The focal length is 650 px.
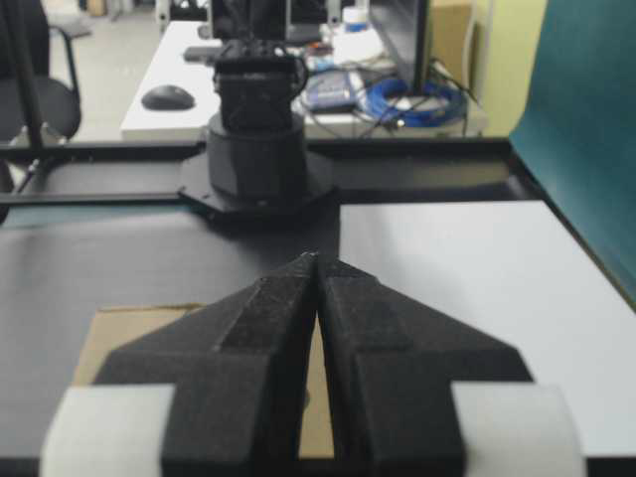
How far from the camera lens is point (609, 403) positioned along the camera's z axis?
1.675 feet

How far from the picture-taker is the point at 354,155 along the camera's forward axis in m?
0.932

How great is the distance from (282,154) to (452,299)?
0.232 meters

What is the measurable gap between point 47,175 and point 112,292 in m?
0.313

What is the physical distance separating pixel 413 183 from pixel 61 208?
45.1cm

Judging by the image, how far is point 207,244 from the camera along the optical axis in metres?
0.728

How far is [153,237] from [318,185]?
202mm

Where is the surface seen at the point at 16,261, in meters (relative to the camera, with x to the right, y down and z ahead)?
(-0.320, 0.015, 0.694)

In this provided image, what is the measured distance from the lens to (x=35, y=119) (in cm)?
88.3

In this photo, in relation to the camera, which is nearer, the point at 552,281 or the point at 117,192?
the point at 552,281

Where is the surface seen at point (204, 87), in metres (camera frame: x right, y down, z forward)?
(-0.213, -0.311, 1.256)

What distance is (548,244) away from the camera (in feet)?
2.386

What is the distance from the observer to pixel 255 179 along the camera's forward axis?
2.305 feet

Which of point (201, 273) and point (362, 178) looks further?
point (362, 178)

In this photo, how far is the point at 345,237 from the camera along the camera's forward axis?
0.739 metres

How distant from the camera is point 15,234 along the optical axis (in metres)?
0.744
